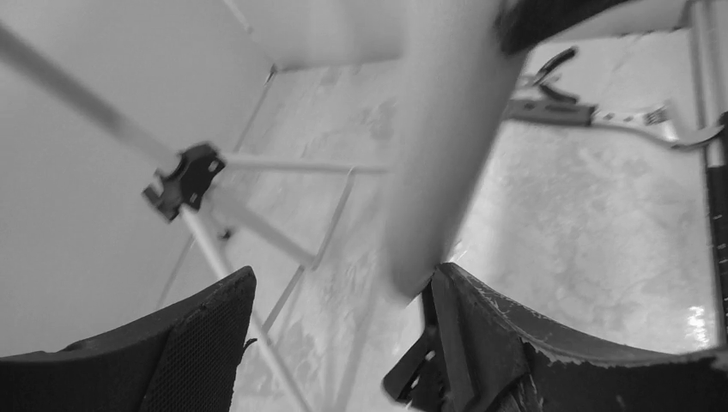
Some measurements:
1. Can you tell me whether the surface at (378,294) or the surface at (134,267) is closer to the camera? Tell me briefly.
The surface at (378,294) sits closer.
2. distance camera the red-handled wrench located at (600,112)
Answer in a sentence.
The camera is 46 centimetres from the red-handled wrench located at (600,112).
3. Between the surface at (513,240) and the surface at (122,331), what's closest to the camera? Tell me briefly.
That would be the surface at (122,331).
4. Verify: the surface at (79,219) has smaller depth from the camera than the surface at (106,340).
no
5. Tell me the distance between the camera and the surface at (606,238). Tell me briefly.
Depth: 40 centimetres.
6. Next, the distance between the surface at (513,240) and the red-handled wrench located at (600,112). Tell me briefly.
Best guess: 20 centimetres.
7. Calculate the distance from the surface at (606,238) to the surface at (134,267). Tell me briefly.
approx 66 centimetres
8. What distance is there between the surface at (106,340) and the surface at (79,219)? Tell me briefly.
Around 57 centimetres, point to point.
